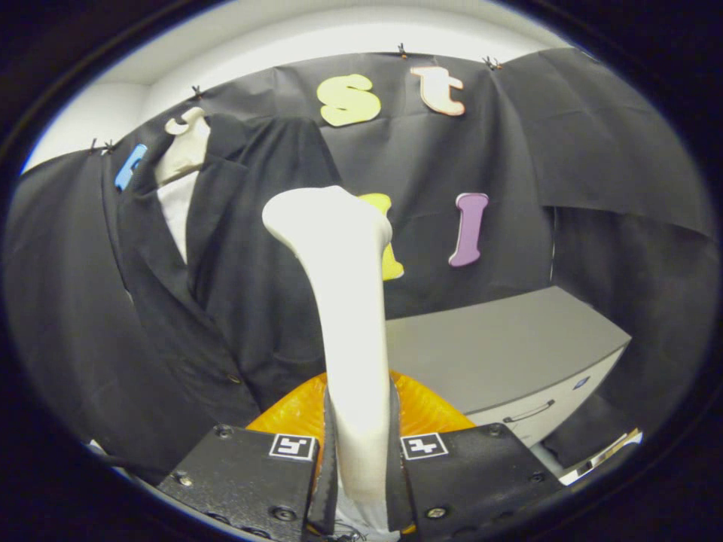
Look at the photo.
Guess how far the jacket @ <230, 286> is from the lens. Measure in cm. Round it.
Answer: 29
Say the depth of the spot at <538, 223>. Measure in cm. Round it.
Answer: 74
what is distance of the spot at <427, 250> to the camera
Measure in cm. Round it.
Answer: 83
